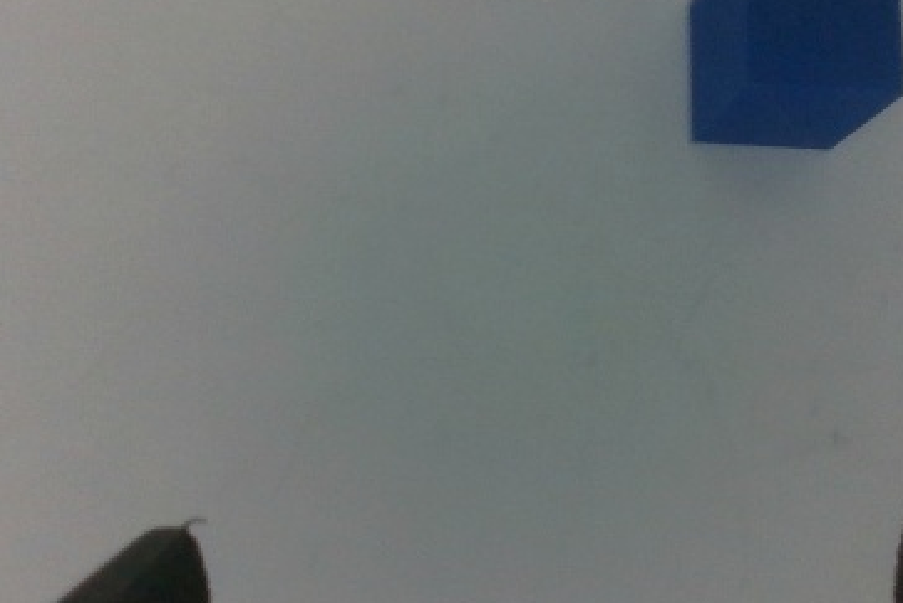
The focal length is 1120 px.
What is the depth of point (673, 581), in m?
0.35
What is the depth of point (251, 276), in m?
0.34
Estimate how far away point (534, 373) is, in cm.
35.3
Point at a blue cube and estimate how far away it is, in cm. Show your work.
Pixel: (792, 35)
Edge pixels: (688, 38), (901, 38)
Size in the image = 901 - 688 = 213 px
Actual size ≈ 7.0 cm
Distance from the camera = focal length * actual size / size in the image = 1120 * 7.0 / 213 = 36.8 cm
